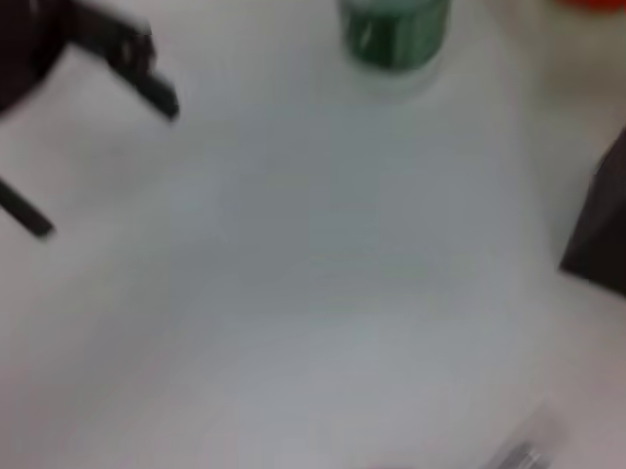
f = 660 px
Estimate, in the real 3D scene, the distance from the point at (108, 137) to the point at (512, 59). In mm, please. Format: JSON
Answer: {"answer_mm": 244}
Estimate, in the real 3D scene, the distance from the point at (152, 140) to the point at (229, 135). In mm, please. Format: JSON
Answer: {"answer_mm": 46}
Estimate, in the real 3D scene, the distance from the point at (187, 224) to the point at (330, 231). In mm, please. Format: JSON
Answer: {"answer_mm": 81}
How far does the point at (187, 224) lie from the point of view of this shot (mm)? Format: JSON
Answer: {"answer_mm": 371}
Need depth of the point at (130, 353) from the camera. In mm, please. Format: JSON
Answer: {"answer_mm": 348}
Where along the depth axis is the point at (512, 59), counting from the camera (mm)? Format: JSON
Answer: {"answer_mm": 392}
